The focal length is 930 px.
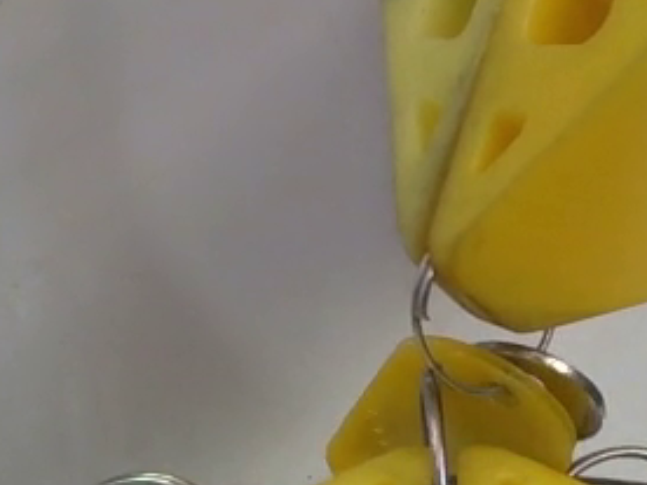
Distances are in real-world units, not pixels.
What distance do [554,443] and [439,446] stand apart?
0.024 m

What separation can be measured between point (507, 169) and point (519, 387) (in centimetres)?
3.7

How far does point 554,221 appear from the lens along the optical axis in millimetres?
79

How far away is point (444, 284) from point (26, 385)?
0.725 ft

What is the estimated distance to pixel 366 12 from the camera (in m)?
0.419

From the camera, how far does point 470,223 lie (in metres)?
0.081

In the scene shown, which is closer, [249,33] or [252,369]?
[252,369]

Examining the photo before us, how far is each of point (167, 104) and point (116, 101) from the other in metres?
0.020

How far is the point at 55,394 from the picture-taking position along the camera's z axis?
28.1 cm

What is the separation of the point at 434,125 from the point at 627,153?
23 mm

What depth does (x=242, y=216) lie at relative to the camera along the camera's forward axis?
329mm

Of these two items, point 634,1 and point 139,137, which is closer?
point 634,1

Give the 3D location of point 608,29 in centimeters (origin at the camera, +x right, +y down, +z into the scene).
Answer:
(2.3, -1.7, 7.1)

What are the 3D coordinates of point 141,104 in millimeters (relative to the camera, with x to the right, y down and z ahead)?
(-71, -55, 372)

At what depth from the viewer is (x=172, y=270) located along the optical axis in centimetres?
31.3

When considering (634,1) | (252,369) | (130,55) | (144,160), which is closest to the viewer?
(634,1)

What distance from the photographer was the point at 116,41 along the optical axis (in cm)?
40.3

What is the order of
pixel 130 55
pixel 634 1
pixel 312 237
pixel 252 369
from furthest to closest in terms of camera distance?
pixel 130 55 > pixel 312 237 > pixel 252 369 > pixel 634 1

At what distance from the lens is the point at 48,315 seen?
300 mm

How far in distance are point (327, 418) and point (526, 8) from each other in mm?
205

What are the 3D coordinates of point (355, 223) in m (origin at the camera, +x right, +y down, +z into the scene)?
(0.012, -0.007, 0.326)

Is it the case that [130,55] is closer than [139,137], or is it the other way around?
[139,137]

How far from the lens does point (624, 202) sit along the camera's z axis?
0.077 metres
